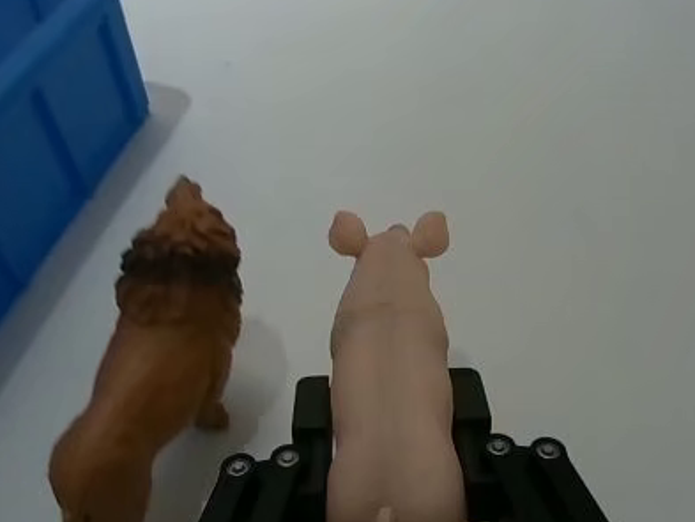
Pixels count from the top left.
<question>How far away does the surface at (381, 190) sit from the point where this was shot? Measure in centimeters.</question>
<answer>28.4 cm</answer>
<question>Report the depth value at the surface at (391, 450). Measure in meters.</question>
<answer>0.145 m</answer>
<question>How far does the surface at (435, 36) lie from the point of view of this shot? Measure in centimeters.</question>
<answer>35.0 cm</answer>
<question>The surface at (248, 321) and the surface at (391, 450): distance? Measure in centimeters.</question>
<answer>11.2 cm</answer>
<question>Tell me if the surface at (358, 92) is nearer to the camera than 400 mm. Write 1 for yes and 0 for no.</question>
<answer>1</answer>
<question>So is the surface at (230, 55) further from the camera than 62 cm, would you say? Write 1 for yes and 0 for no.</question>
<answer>0</answer>
